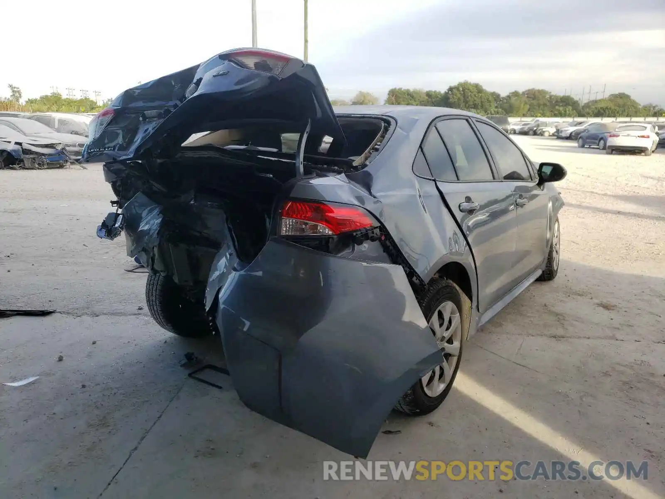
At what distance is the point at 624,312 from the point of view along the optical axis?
173 inches

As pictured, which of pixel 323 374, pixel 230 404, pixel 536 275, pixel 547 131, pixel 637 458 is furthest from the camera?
pixel 547 131

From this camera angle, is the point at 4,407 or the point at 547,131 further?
the point at 547,131

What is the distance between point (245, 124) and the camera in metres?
2.64

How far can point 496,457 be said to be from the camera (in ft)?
8.34

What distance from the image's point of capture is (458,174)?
3.14 meters

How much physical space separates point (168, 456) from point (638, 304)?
4.18m

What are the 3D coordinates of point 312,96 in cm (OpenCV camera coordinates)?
(-9, -67, 220)

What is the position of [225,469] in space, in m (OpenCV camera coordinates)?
(-0.52, 1.07, 2.45)

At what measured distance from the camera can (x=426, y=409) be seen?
2.79 metres

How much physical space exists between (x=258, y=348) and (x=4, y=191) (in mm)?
11174

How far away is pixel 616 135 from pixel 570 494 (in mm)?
24572

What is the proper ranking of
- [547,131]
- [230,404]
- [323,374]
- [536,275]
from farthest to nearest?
[547,131] → [536,275] → [230,404] → [323,374]

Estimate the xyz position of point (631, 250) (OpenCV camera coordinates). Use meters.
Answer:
(3.83, 0.01, 6.44)

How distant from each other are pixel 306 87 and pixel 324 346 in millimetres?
1087

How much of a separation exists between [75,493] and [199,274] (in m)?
1.24

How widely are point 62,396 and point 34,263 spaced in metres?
3.26

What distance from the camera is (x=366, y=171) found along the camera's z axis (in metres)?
2.41

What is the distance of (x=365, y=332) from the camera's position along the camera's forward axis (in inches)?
80.7

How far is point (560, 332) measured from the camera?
3994 millimetres

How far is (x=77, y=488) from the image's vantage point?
2322 mm

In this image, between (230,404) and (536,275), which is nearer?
(230,404)

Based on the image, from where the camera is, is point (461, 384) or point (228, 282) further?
point (461, 384)
